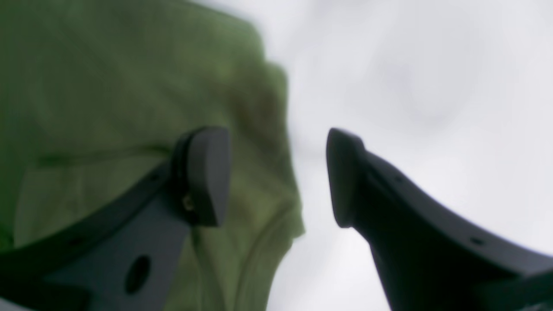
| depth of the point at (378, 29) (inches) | 8.2 |
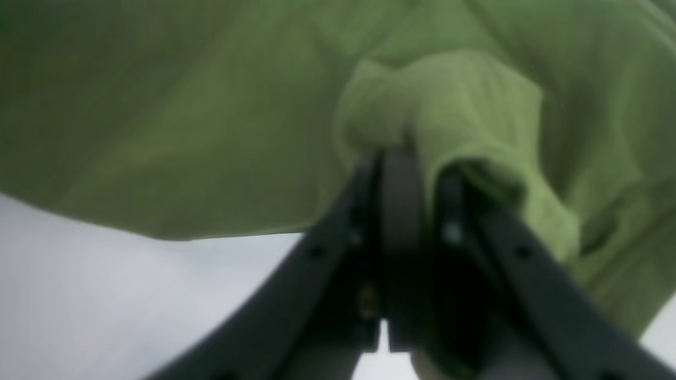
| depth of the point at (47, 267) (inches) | 15.2 |
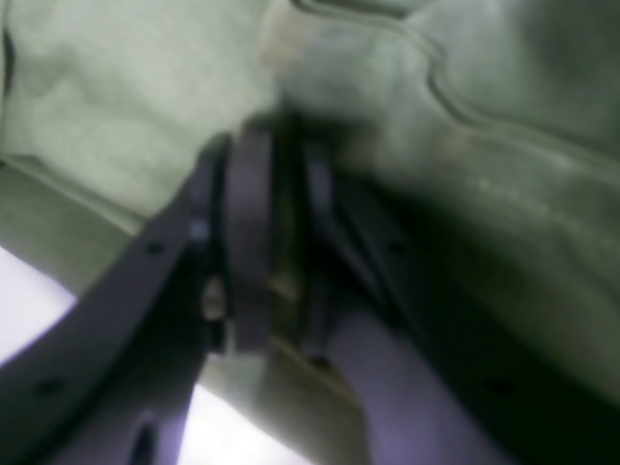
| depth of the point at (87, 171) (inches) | 5.9 |
